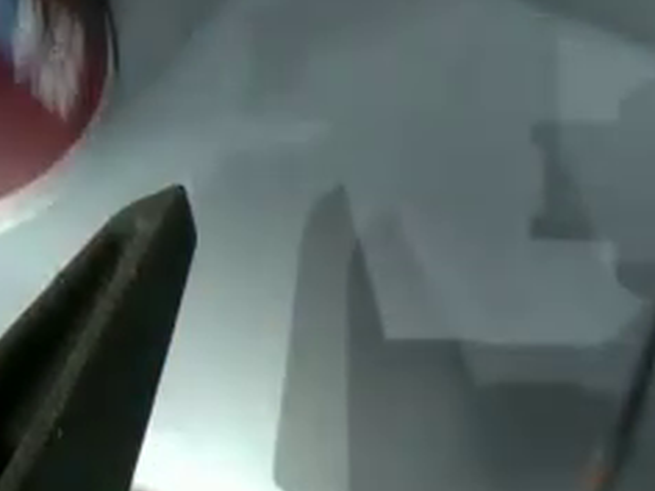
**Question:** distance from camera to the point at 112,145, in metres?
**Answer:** Close to 0.21 metres.

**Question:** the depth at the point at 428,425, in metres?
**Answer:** It's roughly 0.18 metres from the lens.

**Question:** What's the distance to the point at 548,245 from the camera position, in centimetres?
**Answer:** Roughly 19 centimetres from the viewpoint.

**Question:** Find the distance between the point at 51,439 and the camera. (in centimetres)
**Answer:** 9 centimetres.

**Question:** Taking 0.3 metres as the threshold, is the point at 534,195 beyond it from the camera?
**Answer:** no

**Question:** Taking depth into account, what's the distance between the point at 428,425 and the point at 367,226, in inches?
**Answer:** About 2 inches apart.

